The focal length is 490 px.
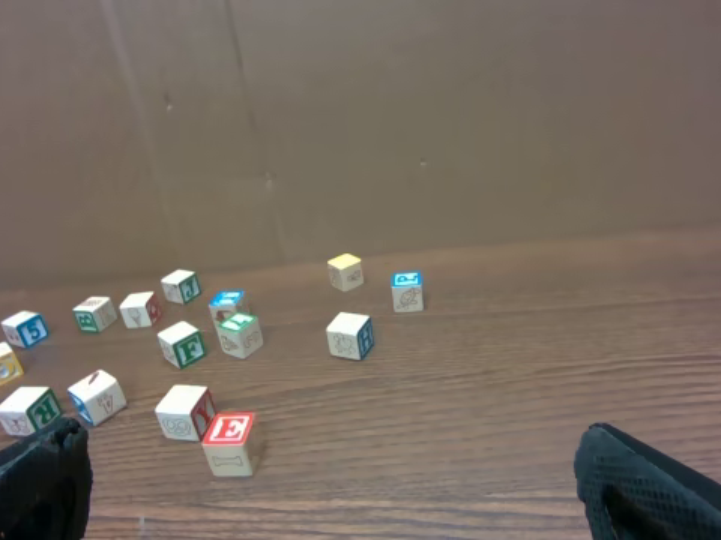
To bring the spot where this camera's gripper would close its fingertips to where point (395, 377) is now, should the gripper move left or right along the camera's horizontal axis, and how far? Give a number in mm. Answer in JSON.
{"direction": "right", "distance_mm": 33}

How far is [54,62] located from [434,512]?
2.029ft

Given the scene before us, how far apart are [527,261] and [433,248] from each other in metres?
0.118

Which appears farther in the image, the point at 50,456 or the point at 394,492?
the point at 394,492

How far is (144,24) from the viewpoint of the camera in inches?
20.86

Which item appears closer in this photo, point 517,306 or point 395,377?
point 395,377

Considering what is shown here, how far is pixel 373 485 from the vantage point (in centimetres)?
31.2

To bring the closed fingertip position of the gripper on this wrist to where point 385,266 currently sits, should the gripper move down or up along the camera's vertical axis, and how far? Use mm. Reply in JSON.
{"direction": "up", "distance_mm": 39}

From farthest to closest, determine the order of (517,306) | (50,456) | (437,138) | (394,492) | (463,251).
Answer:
1. (463,251)
2. (437,138)
3. (517,306)
4. (394,492)
5. (50,456)

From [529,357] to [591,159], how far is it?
27.9 cm

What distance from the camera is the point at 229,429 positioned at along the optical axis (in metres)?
0.331

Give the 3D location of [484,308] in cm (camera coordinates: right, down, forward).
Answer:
(12.1, 3.8, 48.3)

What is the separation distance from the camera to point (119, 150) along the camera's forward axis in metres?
0.597

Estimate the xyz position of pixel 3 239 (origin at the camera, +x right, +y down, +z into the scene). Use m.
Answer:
(-0.507, -0.044, 0.670)

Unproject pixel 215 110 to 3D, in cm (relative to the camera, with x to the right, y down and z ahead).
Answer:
(-17.1, -18.8, 56.6)

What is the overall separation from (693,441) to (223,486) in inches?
12.01

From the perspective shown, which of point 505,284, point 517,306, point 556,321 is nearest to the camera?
point 556,321

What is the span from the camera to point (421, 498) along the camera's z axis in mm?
299

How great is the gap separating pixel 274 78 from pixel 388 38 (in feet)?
0.439

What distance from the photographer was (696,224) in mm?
584

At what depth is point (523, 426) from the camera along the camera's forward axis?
13.42 inches

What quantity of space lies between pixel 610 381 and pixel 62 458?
1.237 feet

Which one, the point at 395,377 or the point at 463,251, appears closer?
the point at 395,377

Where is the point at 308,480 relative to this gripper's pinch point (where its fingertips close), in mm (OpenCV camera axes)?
(-31, 106, 227)

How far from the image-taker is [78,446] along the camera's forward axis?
0.291 ft

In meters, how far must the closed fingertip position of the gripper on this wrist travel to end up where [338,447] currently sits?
0.267

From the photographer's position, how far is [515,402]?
36.3 cm
